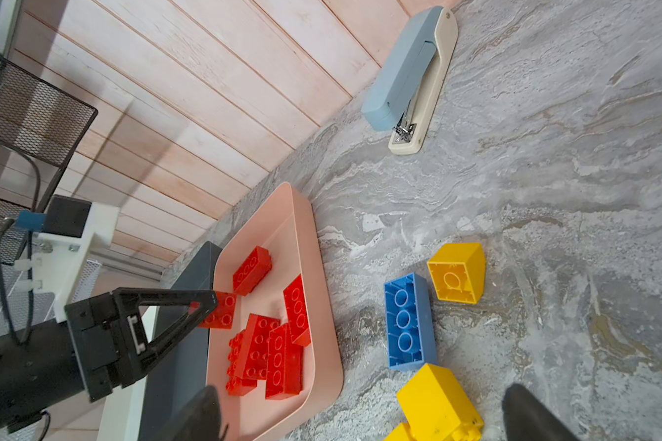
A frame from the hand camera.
Fingertips to the red brick seen at x=221, y=310, what's the distance (cm)?

26.8

Is the blue brick seen at x=404, y=319 rightward of where the gripper currently is?

Yes.

Looking at this wrist-camera photo, should the end effector go up or down to be pointed right at the blue stapler?

up

What depth does the camera see the blue stapler at (cm)?

33.0

